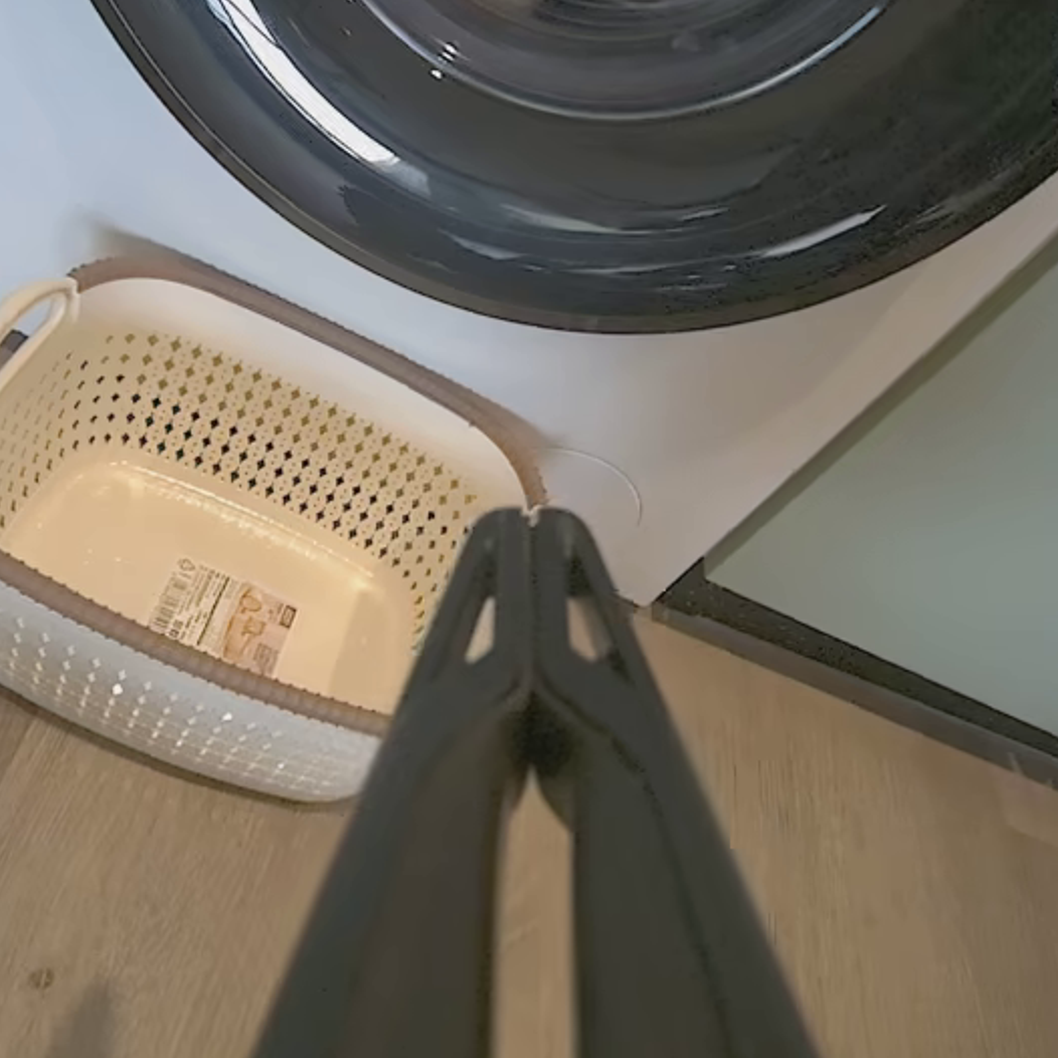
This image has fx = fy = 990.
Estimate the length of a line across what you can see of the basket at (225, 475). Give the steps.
True size ≈ 25.1 cm
Endpoints: (98, 733), (307, 313)
Apparent size = √((307 − 98)² + (733 − 313)²) = 469 px
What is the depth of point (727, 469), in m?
0.623
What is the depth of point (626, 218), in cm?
46.2
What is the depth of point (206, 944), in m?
0.484
